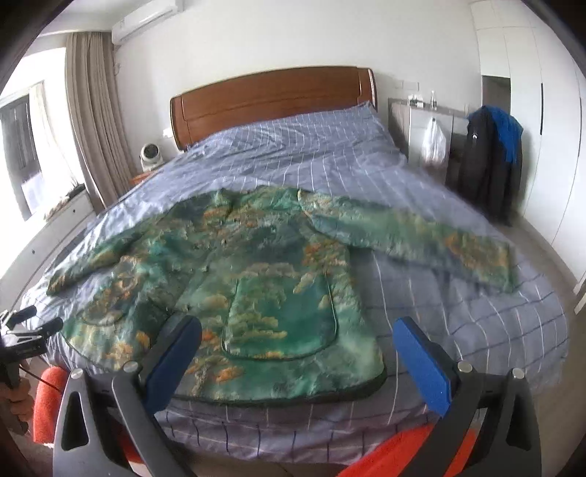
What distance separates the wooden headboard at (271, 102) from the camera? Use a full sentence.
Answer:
The depth of the wooden headboard at (271, 102) is 1.584 meters.
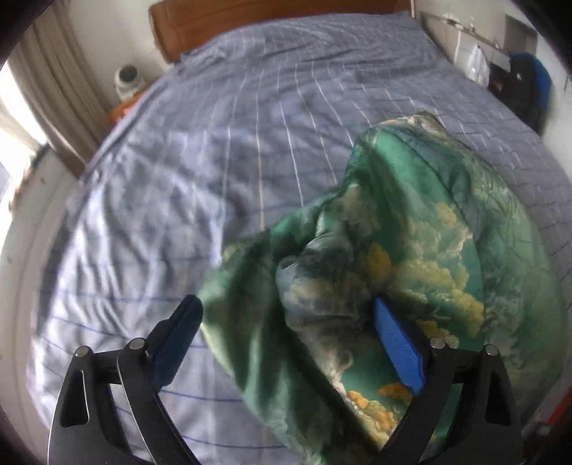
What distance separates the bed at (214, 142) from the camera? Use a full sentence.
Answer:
The depth of the bed at (214, 142) is 0.342 meters.
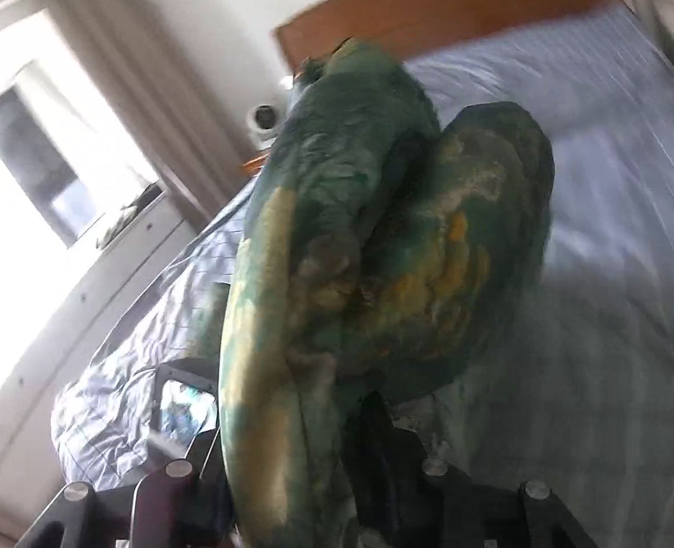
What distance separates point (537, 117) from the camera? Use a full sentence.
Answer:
The depth of point (537, 117) is 0.708 meters.
